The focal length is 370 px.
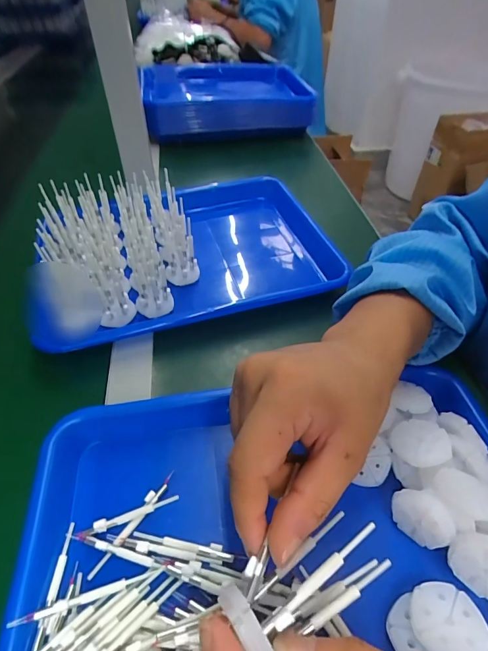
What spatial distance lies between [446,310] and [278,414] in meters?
0.182

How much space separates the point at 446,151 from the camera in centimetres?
149.5

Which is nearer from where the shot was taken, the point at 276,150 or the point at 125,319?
the point at 125,319

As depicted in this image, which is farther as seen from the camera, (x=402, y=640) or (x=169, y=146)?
(x=169, y=146)

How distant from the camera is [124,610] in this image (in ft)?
0.702

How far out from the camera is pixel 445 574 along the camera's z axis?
230 mm

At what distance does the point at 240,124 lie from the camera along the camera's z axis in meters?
0.685

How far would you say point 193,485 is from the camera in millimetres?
273

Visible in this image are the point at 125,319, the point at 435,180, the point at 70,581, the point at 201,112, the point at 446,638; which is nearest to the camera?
the point at 446,638

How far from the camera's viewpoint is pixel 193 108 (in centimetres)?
64.0

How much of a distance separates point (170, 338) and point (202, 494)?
0.513 ft

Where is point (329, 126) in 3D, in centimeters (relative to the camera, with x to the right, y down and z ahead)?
(47.7, -110.7, 203.9)

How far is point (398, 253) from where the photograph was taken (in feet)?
1.056

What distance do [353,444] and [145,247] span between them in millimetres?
323

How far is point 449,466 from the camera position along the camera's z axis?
247 mm

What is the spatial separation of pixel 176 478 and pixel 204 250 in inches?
10.87

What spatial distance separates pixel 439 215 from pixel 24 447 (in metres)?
0.794

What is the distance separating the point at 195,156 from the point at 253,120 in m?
0.153

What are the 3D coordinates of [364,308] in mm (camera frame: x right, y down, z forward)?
(93, -14, 284)

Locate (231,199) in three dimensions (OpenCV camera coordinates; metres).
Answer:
(-0.018, -0.182, 0.532)

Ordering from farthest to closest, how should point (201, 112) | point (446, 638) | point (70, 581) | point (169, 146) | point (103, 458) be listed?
point (169, 146), point (201, 112), point (103, 458), point (70, 581), point (446, 638)

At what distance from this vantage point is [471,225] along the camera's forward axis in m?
0.320
